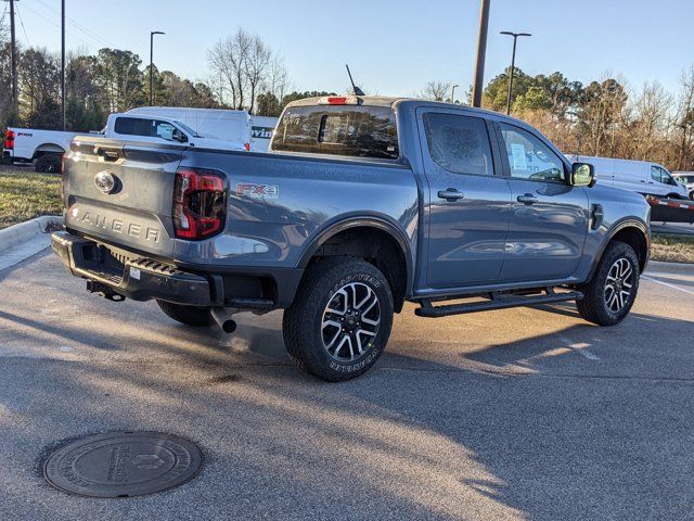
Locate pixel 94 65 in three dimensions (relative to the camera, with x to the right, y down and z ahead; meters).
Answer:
(-26.41, -20.39, 68.62)

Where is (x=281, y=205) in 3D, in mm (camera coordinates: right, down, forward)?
(-399, -333, 3982)

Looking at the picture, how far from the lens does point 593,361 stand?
5.43 metres

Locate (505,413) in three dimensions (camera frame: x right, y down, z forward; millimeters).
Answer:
(1012, 971, 4176)

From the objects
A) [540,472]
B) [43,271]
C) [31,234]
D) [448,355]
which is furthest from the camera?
[31,234]

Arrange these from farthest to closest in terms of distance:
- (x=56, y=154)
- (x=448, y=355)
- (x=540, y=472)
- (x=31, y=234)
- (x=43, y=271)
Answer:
(x=56, y=154) → (x=31, y=234) → (x=43, y=271) → (x=448, y=355) → (x=540, y=472)

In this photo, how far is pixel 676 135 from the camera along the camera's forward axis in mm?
43188

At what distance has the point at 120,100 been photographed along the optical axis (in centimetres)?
6088

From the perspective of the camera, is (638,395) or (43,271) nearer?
(638,395)

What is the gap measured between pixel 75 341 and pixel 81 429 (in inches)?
66.4

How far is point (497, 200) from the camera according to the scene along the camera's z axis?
5.27 m

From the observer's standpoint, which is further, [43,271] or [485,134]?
[43,271]

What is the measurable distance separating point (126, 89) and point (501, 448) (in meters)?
66.8

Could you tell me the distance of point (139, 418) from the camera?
374 cm

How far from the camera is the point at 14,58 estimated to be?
35656 mm

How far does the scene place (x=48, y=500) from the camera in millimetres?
2844

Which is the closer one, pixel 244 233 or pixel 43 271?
pixel 244 233

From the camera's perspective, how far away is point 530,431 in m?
3.92

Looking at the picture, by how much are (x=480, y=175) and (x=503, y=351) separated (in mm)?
1518

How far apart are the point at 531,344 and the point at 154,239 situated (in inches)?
139

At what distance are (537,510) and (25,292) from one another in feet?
17.7

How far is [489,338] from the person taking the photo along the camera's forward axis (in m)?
5.98

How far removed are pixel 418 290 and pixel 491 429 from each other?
1363 mm
